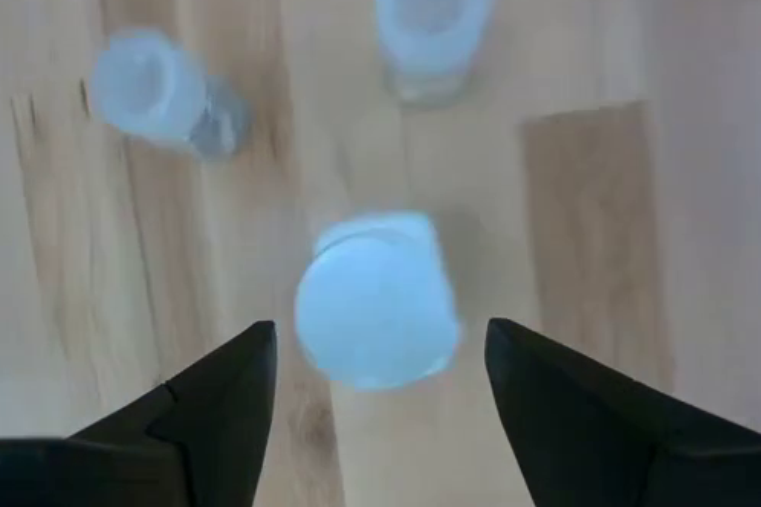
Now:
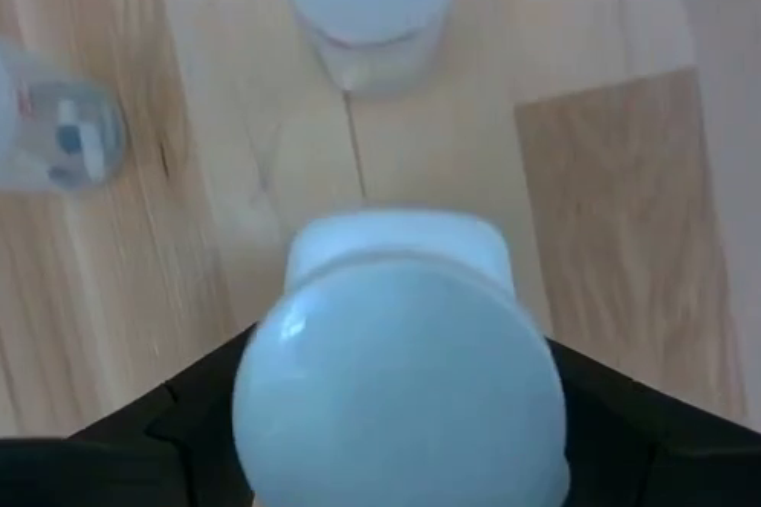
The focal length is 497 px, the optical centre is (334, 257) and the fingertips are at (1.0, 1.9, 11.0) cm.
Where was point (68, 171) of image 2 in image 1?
[213, 145]
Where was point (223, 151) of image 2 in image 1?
[315, 142]
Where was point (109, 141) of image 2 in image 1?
[238, 128]
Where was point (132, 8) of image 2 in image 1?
[261, 35]
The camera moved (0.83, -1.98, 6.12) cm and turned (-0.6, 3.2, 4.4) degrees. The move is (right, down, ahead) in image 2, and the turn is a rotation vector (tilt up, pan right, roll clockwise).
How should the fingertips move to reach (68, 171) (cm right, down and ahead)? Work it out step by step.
Same point in image 1: (213, 145)
Lens distortion: small
Corrected for the turn = (213, 145) rotated by (0.6, -3.2, -4.4) degrees = (174, 149)
Parallax in x = 174 − 68 = 106 px
Pixels from centre = 174 − 334 = -160 px
Depth = (focal length × move right − pixels from centre × move ahead) / parallax = (497 × 0.83 − (-160) × 6.12) / 106 = (412.51 − (-979.2)) / 106 = 1391.71 / 106 = 13.1 cm
Right of the camera = (x − centre x) × depth / focal length = (68 − 334) × 13.1 / 497 = -7.0 cm
Down from the camera = (y − centre y) × depth / focal length = (171 − 257) × 13.1 / 497 = -2.3 cm
Offset = (right, down, depth) − fingertips = (-7.0, -2.3, 13.1) − (1.0, 1.9, 11.0) = (-8.0, -4.2, 2.1) cm
Between the fingers? no
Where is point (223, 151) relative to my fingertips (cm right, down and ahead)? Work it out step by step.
Same point in image 1: (315, 142)
Lens distortion: small
Corrected for the turn = (315, 142) rotated by (0.6, -3.2, -4.4) degrees = (278, 139)
Parallax in x = 278 − 223 = 55 px
Pixels from centre = 278 − 334 = -56 px
Depth = (focal length × move right − pixels from centre × move ahead) / parallax = (497 × 0.83 − (-56) × 6.12) / 55 = (412.51 − (-342.72)) / 55 = 755.23 / 55 = 13.7 cm
Right of the camera = (x − centre x) × depth / focal length = (223 − 334) × 13.7 / 497 = -3.1 cm
Down from the camera = (y − centre y) × depth / focal length = (151 − 257) × 13.7 / 497 = -2.9 cm
Offset = (right, down, depth) − fingertips = (-3.1, -2.9, 13.7) − (1.0, 1.9, 11.0) = (-4.1, -4.8, 2.7) cm
Between the fingers? no
